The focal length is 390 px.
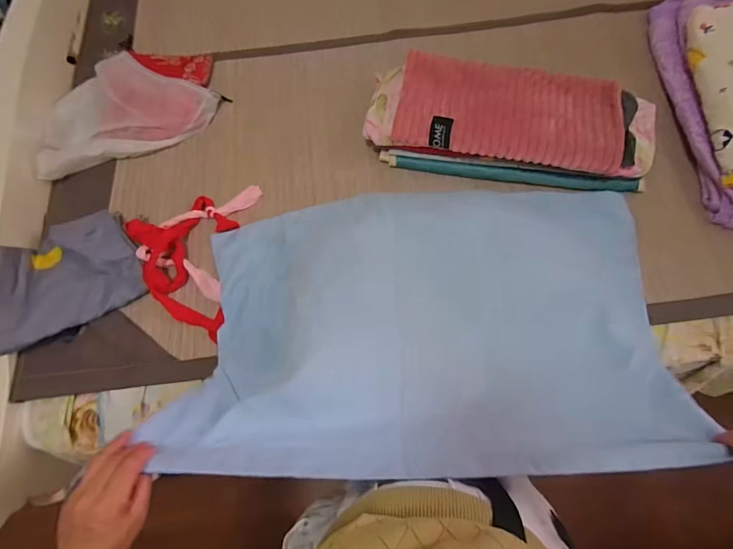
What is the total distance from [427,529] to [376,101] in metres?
0.727

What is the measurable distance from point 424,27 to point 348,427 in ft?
2.972

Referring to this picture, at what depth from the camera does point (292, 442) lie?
18.67 inches

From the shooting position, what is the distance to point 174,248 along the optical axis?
0.734m

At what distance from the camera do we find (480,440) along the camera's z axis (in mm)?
461

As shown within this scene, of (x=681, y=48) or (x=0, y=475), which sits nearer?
(x=0, y=475)

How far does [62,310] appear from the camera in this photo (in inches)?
26.94

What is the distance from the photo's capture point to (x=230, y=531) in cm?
95.3

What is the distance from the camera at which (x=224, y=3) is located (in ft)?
3.173

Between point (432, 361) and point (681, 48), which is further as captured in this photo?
point (681, 48)

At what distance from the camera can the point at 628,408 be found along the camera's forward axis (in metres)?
0.530

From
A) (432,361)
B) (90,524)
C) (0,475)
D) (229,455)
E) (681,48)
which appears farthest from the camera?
(681,48)

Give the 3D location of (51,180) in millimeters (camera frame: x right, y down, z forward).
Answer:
(-628, -188, 795)

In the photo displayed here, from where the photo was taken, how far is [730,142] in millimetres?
669

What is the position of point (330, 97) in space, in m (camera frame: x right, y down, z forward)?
(-0.080, -0.394, 0.863)

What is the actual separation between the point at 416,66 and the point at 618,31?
1.697 feet

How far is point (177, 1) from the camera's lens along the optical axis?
0.975 m

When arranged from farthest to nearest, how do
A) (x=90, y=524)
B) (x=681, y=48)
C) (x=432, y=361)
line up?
1. (x=681, y=48)
2. (x=432, y=361)
3. (x=90, y=524)

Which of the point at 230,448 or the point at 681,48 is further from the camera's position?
the point at 681,48

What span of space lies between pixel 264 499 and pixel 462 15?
4.177ft

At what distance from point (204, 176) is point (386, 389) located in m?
0.585

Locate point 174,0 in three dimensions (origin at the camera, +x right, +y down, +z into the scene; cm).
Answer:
(-48.0, -68.8, 97.8)

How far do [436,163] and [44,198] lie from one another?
0.773 metres
